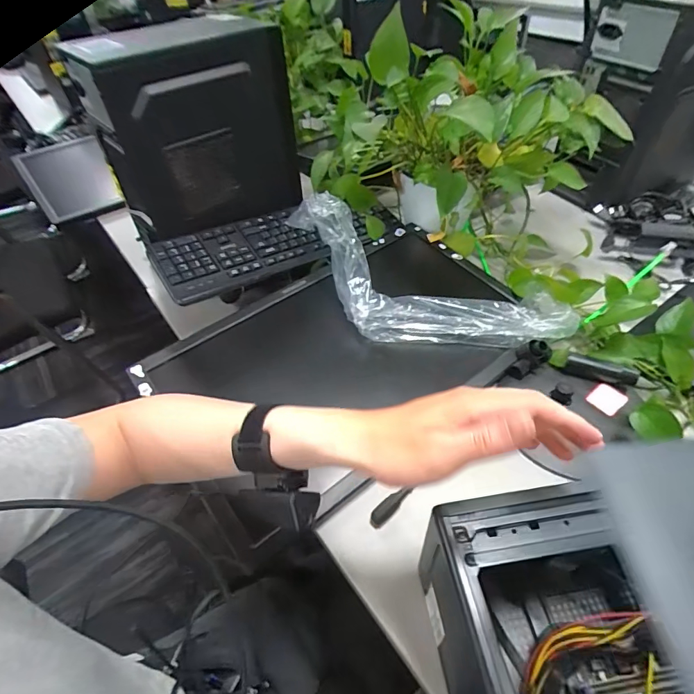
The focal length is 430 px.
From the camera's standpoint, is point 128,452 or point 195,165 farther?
point 195,165

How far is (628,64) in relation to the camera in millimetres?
759

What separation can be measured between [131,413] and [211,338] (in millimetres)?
255

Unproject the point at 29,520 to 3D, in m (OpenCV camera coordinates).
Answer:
(-0.221, 0.121, 0.298)

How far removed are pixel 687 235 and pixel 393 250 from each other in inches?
20.08

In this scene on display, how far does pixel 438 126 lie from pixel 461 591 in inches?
24.95

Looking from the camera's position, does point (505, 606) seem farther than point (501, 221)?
No

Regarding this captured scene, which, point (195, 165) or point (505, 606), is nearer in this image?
point (505, 606)

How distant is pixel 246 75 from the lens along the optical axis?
0.644 m

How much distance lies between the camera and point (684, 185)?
0.918 m

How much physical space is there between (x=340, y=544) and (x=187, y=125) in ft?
2.054

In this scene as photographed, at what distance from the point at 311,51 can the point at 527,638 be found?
1.227m

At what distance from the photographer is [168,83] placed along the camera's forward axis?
0.596 meters

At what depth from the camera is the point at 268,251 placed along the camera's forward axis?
710 mm

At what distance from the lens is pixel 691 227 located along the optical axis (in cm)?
75.3

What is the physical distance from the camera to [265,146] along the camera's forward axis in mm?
783

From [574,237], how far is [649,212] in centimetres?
13.1

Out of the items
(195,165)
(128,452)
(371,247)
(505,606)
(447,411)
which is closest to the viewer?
(447,411)

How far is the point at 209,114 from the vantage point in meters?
0.667

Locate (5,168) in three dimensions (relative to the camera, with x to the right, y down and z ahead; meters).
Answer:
(-1.293, -0.678, 1.623)

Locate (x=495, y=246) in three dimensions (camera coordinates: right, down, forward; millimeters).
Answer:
(270, -184, 781)

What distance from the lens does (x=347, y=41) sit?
1180 mm

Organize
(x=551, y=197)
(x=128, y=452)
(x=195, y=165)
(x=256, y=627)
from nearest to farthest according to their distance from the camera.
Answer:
(x=128, y=452)
(x=256, y=627)
(x=195, y=165)
(x=551, y=197)
